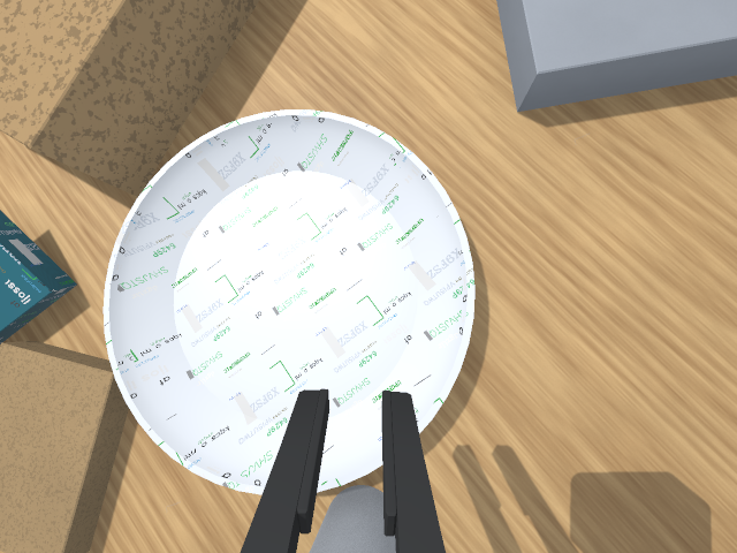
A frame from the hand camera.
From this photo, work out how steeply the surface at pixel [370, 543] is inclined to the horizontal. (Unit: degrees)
90
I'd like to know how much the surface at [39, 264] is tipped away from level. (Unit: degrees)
90
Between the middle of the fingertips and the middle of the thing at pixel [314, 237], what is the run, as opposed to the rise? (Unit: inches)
3.0
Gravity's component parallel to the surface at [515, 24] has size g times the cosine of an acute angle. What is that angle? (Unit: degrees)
0
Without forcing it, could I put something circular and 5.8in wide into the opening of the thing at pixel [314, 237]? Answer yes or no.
Yes
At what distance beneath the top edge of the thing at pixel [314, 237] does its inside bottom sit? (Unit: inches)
0.9
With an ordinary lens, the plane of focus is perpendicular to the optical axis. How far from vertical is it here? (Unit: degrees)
80
